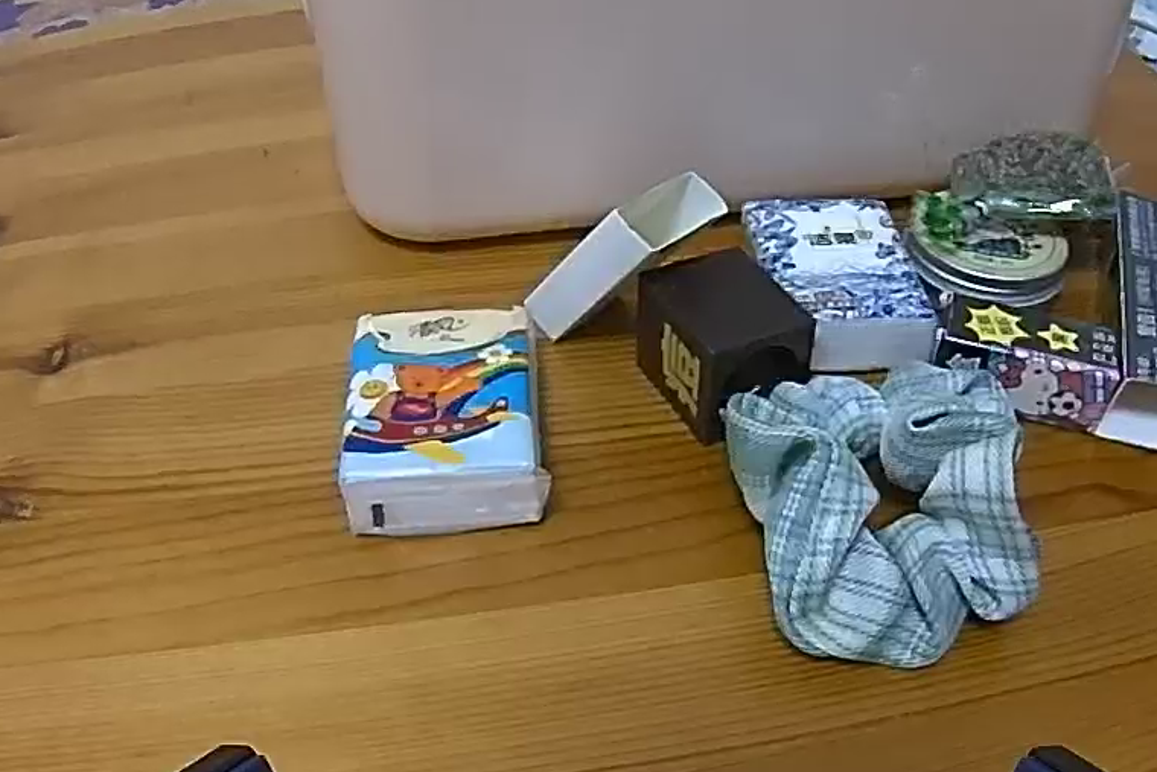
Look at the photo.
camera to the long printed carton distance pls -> about 308 mm
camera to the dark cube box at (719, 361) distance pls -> about 280 mm
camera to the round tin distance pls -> about 329 mm
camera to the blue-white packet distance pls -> about 318 mm
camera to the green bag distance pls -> about 339 mm
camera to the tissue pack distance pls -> about 270 mm
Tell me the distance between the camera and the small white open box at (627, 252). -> about 286 mm
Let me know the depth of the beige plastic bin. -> about 303 mm
